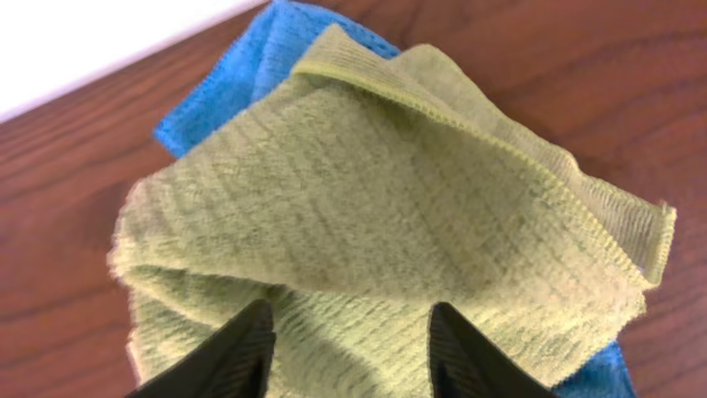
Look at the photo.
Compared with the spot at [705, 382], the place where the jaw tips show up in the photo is higher.
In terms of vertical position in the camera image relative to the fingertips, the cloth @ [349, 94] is further up.
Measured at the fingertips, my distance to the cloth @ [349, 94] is 0.089 m.
